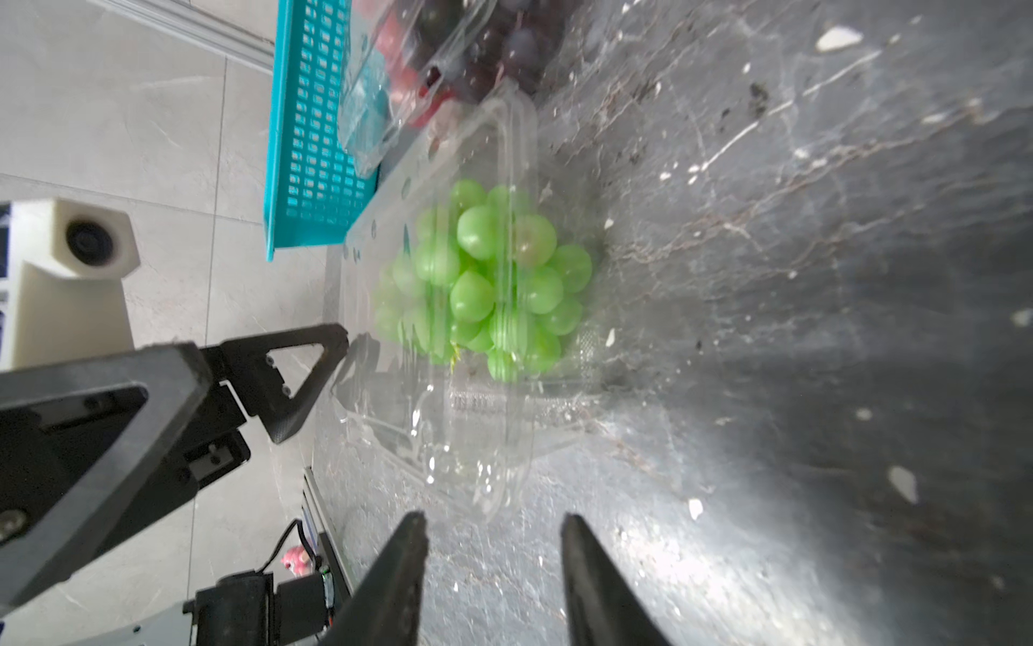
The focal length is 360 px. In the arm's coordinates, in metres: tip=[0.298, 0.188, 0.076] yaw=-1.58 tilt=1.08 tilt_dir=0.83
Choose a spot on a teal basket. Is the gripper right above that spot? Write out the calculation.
Teal basket: pixel (317, 194)
Going straight down, the gripper lands at: (646, 491)
Gap right in the picture: about -0.317 m
Gap up in the picture: about 0.221 m
Picture right, in the arm's axes = (cos(yaw), sin(yaw)) = (cos(-1.58), sin(-1.58)) = (-0.009, -1.000)
Picture up, in the arm's axes = (-sin(yaw), cos(yaw)) = (1.000, -0.009)
Move = gap right * picture right + gap up * picture up = -0.317 * (-0.009, -1.000) + 0.221 * (1.000, -0.009) = (0.224, 0.315) m
New position = tip + move = (0.298, 0.188) + (0.224, 0.315) = (0.522, 0.503) m
Distance to move = sqrt(0.224^2 + 0.315^2) = 0.387 m
Lined up (within 0.02 m)? 0.387 >= 0.02, so no
